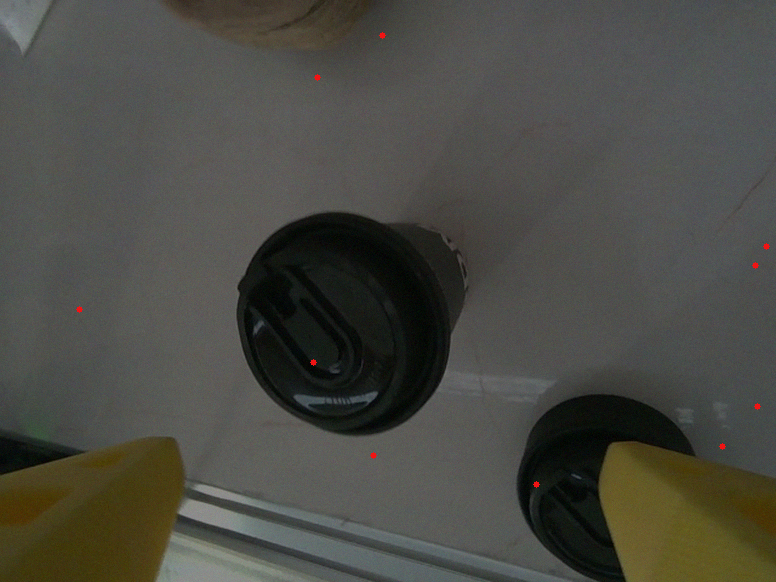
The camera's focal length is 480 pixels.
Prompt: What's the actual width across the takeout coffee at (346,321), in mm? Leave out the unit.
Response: 79

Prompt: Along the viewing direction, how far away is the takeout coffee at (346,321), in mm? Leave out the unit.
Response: 169

